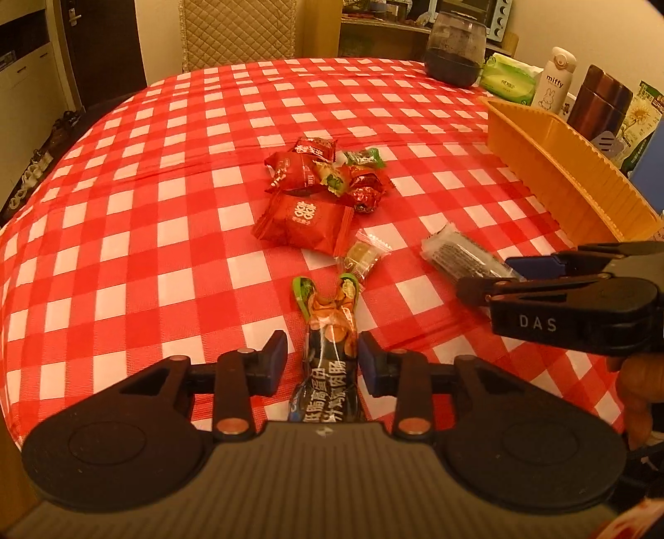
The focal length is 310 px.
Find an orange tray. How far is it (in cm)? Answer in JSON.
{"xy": [561, 180], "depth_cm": 25.0}
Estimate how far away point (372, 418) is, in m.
0.158
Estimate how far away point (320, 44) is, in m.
0.996
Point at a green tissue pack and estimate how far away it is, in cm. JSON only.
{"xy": [510, 79], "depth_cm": 53.4}
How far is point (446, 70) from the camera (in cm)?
51.7
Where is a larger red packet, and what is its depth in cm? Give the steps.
Position in the image: (296, 221)
Edge pixels: (263, 214), (349, 233)
Size in pixels = sqrt((349 - 263)**2 + (233 - 214)**2) = 88 px
Real size ~ 6.5 cm
Depth = focal length * real size / size in pixels = 310 * 6.5 / 88 = 22.9 cm
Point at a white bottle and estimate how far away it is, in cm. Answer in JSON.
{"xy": [556, 77], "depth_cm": 40.9}
